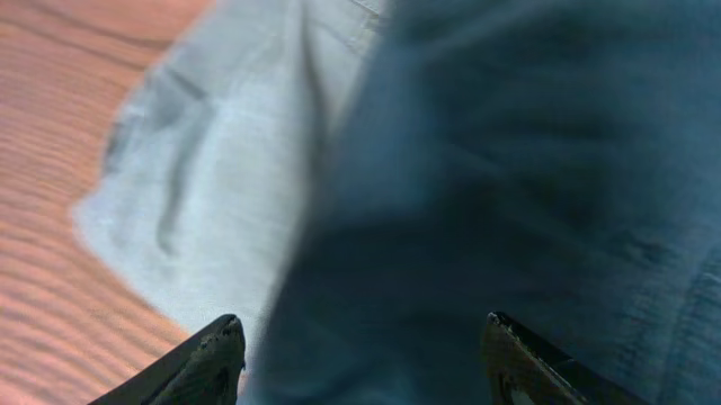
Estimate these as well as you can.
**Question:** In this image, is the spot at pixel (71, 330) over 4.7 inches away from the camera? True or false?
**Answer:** true

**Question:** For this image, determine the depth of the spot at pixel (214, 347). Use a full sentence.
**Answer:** Measured from the camera, the spot at pixel (214, 347) is 3.1 inches away.

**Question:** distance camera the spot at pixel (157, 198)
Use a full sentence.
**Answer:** Looking through the camera, the spot at pixel (157, 198) is about 7.1 inches away.

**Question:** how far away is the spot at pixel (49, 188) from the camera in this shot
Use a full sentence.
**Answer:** The spot at pixel (49, 188) has a depth from the camera of 8.7 inches.

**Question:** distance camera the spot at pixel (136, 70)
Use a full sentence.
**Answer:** The z-distance from the camera to the spot at pixel (136, 70) is 9.3 inches.

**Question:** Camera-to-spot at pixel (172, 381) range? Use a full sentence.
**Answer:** In this image, the depth of the spot at pixel (172, 381) is roughly 2.5 inches.

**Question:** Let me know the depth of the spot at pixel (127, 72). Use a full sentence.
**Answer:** Along the camera's viewing axis, the spot at pixel (127, 72) is 9.3 inches out.

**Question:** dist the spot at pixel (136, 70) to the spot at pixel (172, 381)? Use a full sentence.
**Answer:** Between the spot at pixel (136, 70) and the spot at pixel (172, 381), the distance is 9.4 inches.

